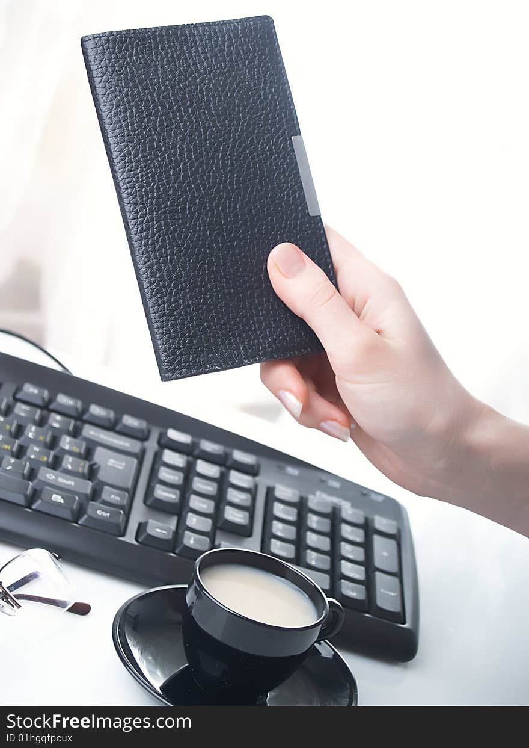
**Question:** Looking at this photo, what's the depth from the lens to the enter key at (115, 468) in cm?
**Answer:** 62.9 cm

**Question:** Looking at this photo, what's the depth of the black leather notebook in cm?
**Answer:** 61.9 cm

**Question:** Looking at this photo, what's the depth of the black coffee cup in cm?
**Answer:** 50.8 cm

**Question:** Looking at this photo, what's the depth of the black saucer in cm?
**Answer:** 53.3 cm

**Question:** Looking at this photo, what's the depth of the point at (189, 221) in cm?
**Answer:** 61.3 cm

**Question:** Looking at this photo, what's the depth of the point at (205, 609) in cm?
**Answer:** 51.5 cm

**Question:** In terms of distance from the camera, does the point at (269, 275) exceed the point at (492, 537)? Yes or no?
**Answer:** no

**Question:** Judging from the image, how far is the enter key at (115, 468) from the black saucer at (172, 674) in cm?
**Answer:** 13.6 cm

